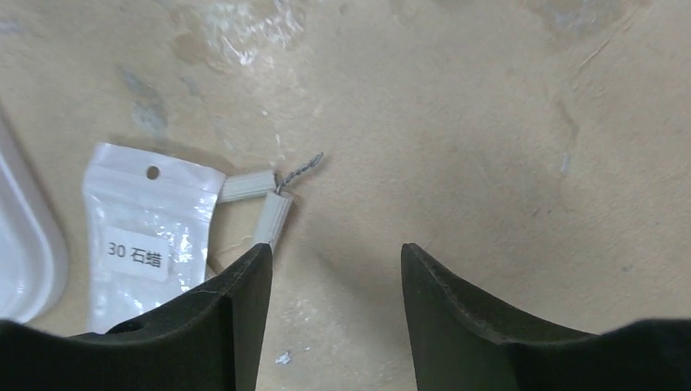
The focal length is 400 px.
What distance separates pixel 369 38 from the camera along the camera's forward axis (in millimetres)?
166

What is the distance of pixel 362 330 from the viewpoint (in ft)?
0.59

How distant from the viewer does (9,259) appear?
173 millimetres

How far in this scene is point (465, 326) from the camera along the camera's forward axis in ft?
0.24

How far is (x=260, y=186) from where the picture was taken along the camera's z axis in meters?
0.17

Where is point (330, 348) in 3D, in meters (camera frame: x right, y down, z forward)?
(-0.007, 0.071, 0.183)

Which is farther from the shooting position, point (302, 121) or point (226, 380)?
point (302, 121)

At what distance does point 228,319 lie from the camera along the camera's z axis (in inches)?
3.51

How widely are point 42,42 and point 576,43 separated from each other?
22.6cm

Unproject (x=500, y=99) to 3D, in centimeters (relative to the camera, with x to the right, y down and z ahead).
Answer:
(6.3, -3.9, 16.6)

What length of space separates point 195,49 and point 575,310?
0.20 metres

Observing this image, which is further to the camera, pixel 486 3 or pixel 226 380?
pixel 486 3

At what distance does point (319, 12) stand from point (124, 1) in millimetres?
84

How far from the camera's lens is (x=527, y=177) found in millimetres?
169

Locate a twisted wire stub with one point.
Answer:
[301, 169]

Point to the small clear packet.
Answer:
(149,245)

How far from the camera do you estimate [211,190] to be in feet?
0.54

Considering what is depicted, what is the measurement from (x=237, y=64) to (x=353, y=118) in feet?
0.18
